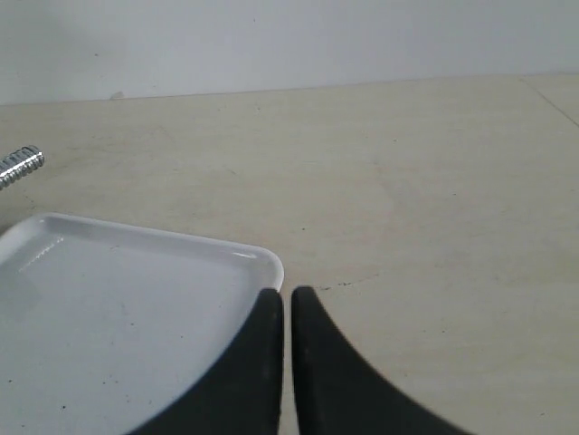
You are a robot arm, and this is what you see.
Relative to the tray at <137, 299>, the spot at <479, 212> is further back by 68 millimetres.
Comparing the spot at <511, 200> and the spot at <373, 114>, the more distant object is the spot at <373, 114>.
Measured from the camera, the spot at <570, 170> is 466 millimetres away.
The distance from the camera to the spot at <329, 368> is 78 millimetres.
In camera coordinates, the spot at <365, 393> has a depth of 70 millimetres.
The estimated depth of the spot at <366, 159> from the camera is 504 millimetres.
The straight-line distance between the spot at <479, 212> and the tray at <137, 299> is 311 millimetres.
